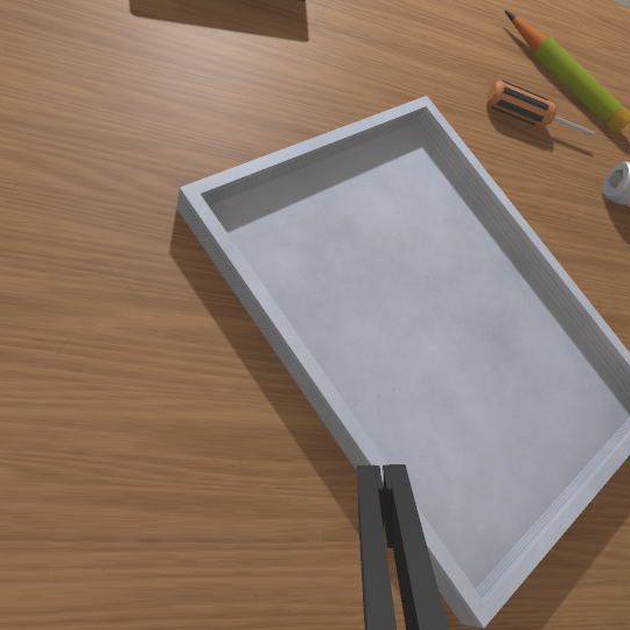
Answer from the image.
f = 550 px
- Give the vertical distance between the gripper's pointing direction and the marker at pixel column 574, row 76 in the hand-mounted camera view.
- 20.6 cm up
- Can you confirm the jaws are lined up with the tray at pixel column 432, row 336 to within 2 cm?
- No
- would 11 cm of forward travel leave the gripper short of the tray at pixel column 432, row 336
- Yes
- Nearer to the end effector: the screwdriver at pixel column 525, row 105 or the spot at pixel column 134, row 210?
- The spot at pixel column 134, row 210
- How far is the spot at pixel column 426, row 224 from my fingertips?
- ~22.9 cm
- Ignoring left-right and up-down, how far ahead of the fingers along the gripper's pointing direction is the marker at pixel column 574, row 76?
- ~34.2 cm
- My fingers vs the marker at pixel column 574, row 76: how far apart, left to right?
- 18.8 cm to the right
